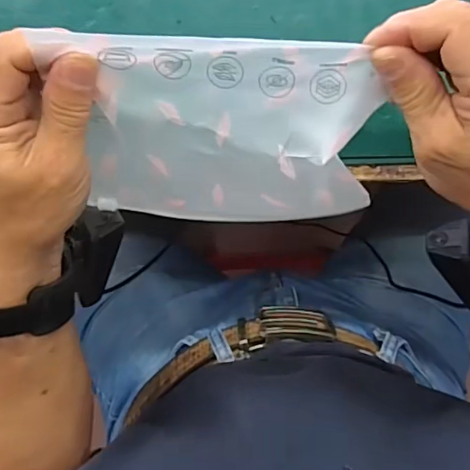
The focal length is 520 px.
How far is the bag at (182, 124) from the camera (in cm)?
29.3
